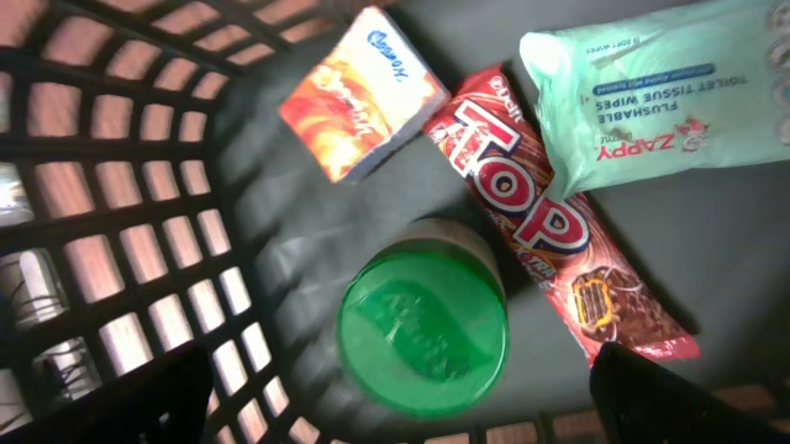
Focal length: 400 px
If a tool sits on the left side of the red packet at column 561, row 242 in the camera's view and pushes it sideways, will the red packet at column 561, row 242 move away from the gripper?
yes
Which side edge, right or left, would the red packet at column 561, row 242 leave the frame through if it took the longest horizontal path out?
left
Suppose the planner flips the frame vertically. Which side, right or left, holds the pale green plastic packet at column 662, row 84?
right
